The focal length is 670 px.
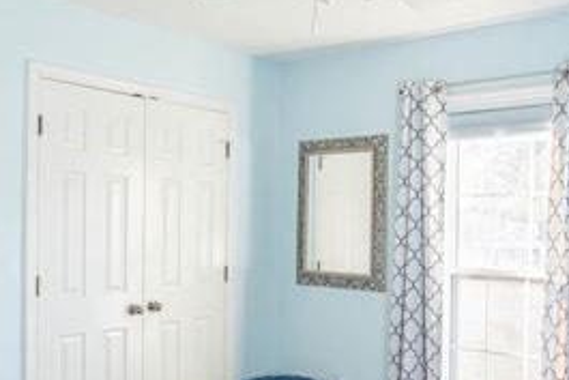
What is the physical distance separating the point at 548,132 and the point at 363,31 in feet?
3.65

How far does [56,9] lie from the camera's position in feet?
10.8

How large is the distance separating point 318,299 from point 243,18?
174cm

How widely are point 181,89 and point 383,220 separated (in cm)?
137

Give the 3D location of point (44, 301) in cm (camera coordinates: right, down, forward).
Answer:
(-113, 53, 317)

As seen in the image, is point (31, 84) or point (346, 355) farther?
point (346, 355)

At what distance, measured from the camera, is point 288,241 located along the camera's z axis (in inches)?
171

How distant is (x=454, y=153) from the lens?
3.78m

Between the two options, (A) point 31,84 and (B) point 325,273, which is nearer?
(A) point 31,84

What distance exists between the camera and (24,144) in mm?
3138

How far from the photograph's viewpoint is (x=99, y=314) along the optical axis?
3.40m

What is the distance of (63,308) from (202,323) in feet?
3.08

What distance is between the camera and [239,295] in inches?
165

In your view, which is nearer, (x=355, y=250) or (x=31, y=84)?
(x=31, y=84)

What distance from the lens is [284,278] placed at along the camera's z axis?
4.35 m

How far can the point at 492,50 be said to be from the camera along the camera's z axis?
355 cm

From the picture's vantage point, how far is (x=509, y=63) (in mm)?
3482

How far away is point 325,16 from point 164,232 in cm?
144

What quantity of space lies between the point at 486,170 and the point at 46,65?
231cm

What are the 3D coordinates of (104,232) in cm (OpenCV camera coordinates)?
(-91, 23, 344)

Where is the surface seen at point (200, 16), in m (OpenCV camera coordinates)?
(-0.42, -0.87, 3.50)
